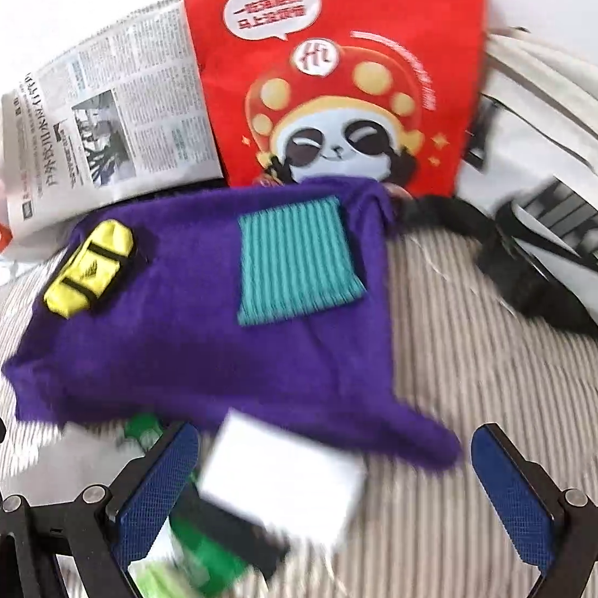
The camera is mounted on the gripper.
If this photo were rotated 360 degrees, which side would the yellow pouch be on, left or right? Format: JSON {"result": "left"}
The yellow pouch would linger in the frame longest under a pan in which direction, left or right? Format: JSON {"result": "left"}
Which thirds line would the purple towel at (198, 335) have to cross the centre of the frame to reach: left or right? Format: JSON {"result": "right"}
